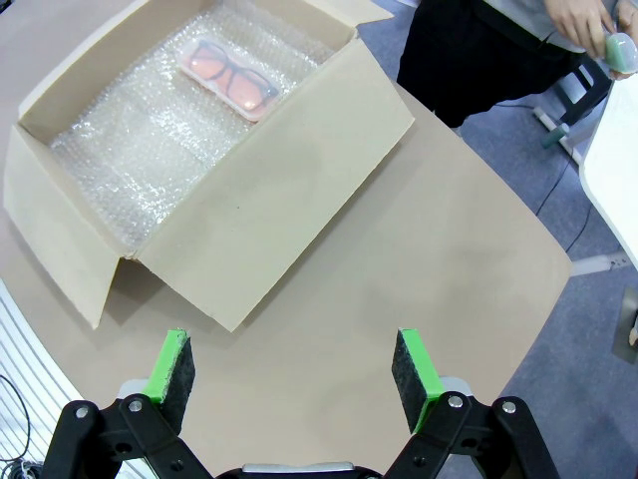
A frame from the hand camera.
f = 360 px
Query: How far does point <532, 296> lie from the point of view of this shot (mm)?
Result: About 446 millimeters from the camera.
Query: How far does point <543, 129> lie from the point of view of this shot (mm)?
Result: About 1585 millimeters from the camera.
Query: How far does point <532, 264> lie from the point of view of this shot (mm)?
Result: About 454 millimeters from the camera.
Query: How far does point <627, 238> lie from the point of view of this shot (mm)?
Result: About 504 millimeters from the camera.
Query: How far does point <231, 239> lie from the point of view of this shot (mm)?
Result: About 347 millimeters from the camera.
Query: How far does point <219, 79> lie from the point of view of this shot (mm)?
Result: About 421 millimeters from the camera.
